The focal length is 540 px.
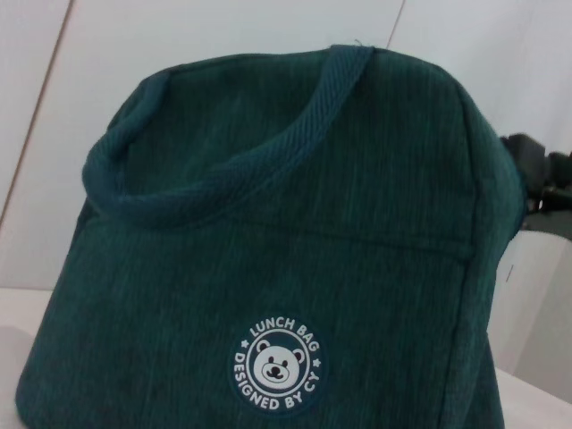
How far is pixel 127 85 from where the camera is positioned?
44.1cm

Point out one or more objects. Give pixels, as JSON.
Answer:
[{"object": "round badge", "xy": [279, 366]}]

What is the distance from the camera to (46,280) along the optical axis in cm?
45.0

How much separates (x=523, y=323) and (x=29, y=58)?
127.6cm

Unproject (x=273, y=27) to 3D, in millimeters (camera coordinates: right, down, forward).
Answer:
(-7, -182, 523)

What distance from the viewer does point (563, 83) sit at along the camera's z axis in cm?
105.5

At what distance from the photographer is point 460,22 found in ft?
2.443

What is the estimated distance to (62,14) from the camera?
0.391 metres

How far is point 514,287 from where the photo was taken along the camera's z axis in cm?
121.3

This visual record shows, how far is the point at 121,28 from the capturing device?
1.387ft

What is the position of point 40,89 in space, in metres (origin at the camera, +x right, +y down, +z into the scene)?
(-0.174, -0.092, 0.398)

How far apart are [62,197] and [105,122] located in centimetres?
6.9

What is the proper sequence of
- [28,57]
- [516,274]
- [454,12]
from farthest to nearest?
[516,274] > [454,12] > [28,57]

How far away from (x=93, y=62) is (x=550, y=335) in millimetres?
1321

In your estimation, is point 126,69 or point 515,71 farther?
point 515,71

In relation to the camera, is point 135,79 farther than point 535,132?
No

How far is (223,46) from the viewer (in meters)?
0.491

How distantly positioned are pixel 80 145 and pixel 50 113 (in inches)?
1.32
